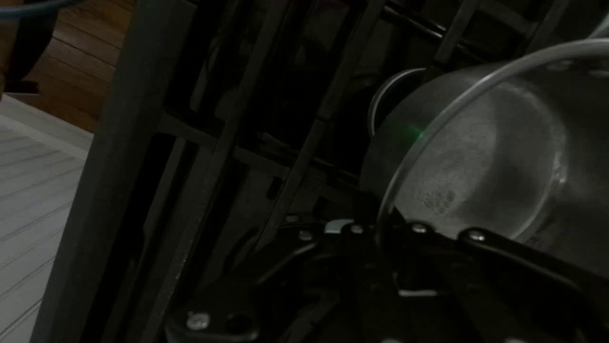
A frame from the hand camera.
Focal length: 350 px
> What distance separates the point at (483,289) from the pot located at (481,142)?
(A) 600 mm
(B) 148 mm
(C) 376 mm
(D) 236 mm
B
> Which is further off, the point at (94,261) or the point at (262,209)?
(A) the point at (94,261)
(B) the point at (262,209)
B
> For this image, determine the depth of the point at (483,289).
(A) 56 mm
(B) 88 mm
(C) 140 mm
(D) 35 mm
B
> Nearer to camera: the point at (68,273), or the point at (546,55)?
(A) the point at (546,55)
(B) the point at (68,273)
A
